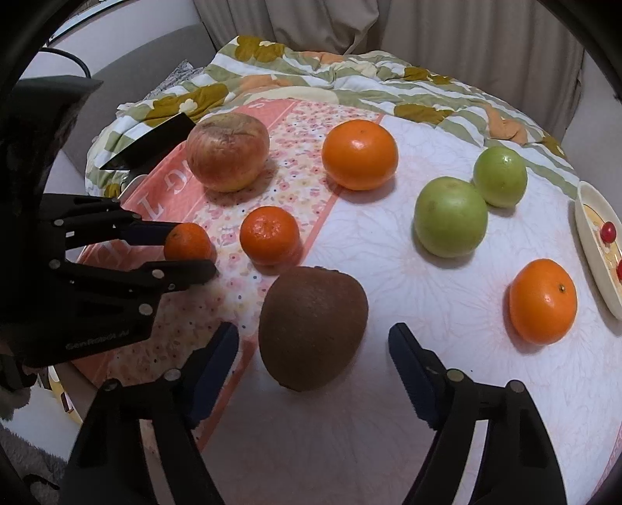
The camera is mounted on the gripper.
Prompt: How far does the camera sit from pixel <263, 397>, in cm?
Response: 11.9 centimetres

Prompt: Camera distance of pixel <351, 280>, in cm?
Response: 11.2 centimetres

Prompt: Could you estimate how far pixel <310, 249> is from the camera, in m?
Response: 0.159 metres

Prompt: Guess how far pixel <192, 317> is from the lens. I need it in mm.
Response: 144 millimetres

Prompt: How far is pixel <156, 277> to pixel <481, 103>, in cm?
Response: 100.9 centimetres

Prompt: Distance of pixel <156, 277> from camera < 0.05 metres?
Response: no

